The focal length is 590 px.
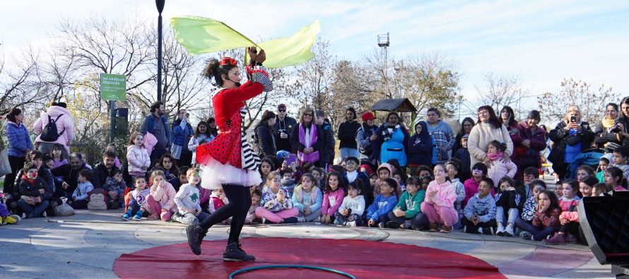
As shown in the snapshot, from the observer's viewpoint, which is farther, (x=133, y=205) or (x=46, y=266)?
(x=133, y=205)

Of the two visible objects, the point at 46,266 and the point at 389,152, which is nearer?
the point at 46,266

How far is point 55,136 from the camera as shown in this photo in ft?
30.9

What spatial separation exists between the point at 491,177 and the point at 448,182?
100 centimetres

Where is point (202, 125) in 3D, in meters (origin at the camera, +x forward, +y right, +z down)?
(9.40, -1.77, -0.22)

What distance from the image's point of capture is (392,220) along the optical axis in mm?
6871

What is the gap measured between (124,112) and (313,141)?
675 cm

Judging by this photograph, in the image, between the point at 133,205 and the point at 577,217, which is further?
the point at 133,205

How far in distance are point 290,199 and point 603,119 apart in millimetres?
4202

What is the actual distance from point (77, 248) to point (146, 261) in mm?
995

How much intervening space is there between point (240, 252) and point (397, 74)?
3404cm

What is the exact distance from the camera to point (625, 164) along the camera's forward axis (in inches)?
264

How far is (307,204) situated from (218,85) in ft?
10.6

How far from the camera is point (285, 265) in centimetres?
432

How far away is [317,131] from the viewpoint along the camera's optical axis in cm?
919

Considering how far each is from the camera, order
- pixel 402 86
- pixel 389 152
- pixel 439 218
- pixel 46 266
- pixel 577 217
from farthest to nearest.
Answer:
1. pixel 402 86
2. pixel 389 152
3. pixel 439 218
4. pixel 577 217
5. pixel 46 266

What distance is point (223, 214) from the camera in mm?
4480

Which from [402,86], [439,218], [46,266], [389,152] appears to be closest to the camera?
[46,266]

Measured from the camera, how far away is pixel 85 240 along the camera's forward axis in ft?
18.5

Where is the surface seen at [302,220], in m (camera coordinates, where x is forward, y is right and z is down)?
(7.43, -0.15, 1.02)

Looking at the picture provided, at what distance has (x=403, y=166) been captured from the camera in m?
8.98

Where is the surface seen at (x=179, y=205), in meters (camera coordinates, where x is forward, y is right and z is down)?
(7.07, -1.60, 0.78)

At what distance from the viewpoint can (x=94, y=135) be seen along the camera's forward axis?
44.3 feet
